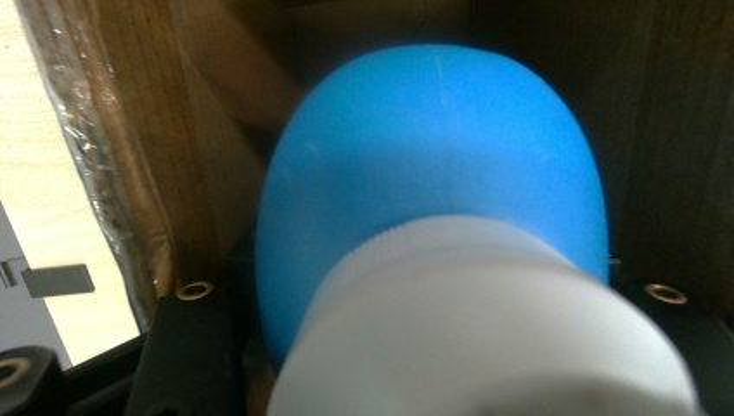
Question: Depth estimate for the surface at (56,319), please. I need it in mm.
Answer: Roughly 255 mm.

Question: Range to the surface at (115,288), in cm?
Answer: Looks like 25 cm.

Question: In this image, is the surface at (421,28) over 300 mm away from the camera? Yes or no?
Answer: No

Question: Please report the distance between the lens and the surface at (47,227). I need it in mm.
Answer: Roughly 233 mm from the viewpoint.

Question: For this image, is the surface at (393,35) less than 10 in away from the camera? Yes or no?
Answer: Yes

